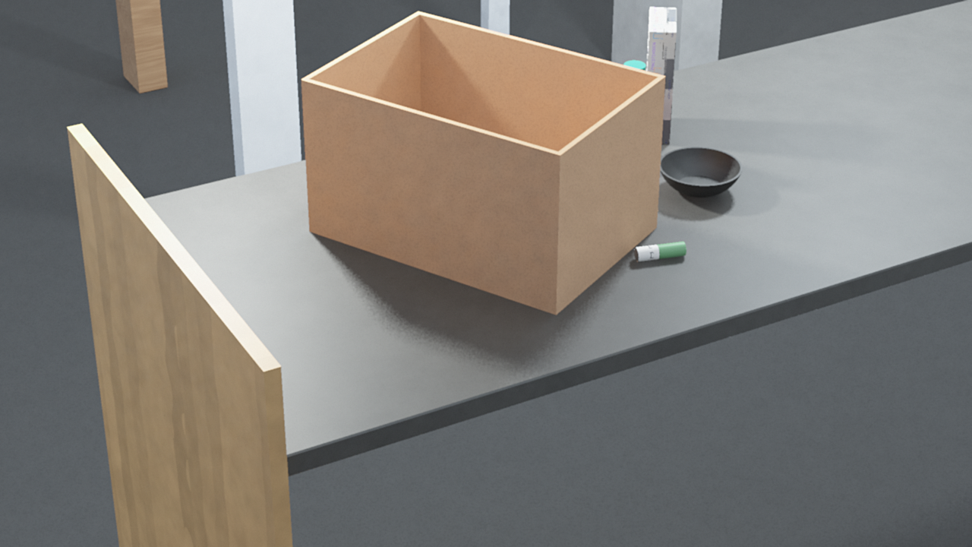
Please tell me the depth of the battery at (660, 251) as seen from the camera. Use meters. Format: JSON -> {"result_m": 2.41}
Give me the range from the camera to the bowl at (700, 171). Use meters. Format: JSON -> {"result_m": 2.62}
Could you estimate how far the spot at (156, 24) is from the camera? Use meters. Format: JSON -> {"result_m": 4.83}
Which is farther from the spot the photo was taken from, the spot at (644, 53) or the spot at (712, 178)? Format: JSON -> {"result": "spot at (644, 53)"}
